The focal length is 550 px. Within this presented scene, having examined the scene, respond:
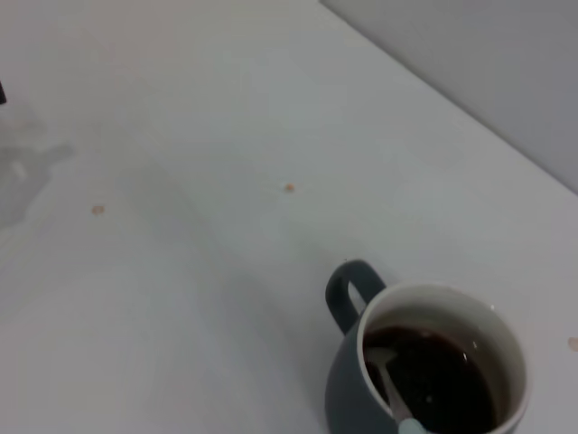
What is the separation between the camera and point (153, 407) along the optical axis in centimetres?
30.6

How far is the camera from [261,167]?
0.427 metres

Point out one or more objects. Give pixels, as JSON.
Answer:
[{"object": "blue spoon", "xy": [396, 398]}]

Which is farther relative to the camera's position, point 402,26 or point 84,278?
point 402,26

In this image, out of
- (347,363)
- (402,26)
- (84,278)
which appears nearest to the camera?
(347,363)

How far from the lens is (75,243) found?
14.53 inches

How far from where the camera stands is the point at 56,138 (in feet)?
1.406

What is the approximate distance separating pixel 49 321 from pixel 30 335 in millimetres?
13

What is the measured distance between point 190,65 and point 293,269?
0.775ft

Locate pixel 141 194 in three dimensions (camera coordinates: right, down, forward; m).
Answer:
(-0.112, -0.017, 0.400)

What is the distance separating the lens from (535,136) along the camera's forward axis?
1.455 ft

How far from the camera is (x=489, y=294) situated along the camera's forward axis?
37.1 cm

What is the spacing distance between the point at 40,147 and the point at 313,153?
0.211 metres

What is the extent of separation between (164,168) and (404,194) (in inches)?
7.26

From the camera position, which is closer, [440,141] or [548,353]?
[548,353]

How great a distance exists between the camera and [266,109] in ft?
1.544

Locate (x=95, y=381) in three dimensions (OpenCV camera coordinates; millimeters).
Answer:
(-113, 92, 312)

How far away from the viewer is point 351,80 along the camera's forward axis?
505mm
